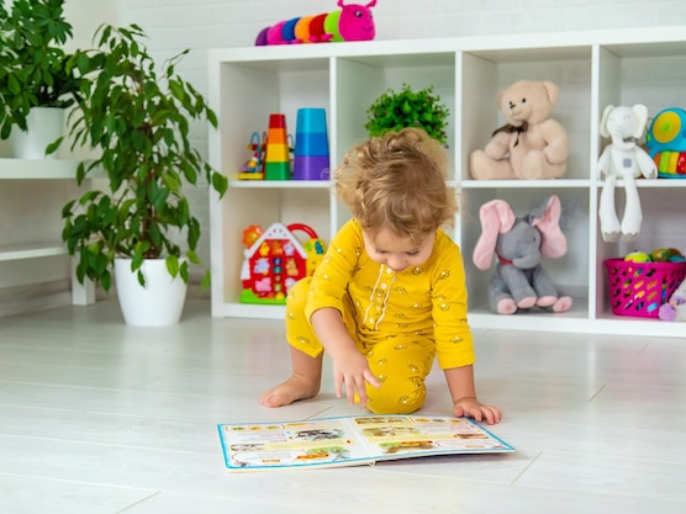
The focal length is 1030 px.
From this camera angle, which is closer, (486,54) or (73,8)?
(486,54)

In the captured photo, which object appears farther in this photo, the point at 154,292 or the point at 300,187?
the point at 300,187

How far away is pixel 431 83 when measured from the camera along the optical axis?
3.35m

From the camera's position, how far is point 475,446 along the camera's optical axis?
1.55m

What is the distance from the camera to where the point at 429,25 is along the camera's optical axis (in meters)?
3.34

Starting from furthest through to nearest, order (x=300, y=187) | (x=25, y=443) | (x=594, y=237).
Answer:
(x=300, y=187), (x=594, y=237), (x=25, y=443)

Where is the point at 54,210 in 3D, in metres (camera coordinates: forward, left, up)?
(3.51, 0.99, 0.16)

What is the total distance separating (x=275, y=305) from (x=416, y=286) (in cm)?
134

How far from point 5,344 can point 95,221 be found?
49 cm

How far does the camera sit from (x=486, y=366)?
2.34m

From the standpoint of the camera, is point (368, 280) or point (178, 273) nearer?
point (368, 280)

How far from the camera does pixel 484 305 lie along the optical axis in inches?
123

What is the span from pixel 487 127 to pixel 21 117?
4.51ft

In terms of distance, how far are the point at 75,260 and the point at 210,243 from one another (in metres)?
0.46

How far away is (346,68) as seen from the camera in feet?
10.1

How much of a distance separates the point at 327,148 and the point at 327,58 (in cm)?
27

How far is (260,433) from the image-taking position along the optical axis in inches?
66.5

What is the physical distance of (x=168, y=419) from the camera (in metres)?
1.83

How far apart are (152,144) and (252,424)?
1.40 metres

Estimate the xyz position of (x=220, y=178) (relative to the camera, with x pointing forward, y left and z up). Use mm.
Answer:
(3036, 363, 234)

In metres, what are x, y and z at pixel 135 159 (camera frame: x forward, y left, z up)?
(2.97, 0.60, 0.28)

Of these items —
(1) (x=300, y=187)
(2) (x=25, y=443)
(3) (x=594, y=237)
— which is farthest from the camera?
(1) (x=300, y=187)

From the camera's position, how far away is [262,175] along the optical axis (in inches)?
125
